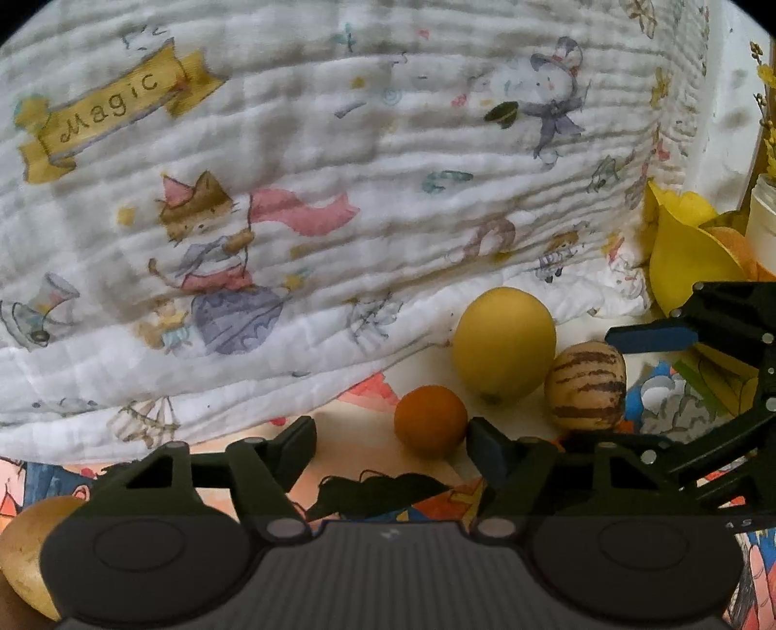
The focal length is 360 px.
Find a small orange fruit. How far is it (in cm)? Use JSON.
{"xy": [430, 420], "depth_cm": 15.2}
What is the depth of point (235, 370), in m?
0.149
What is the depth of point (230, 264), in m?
0.123
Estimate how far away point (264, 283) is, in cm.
13.6
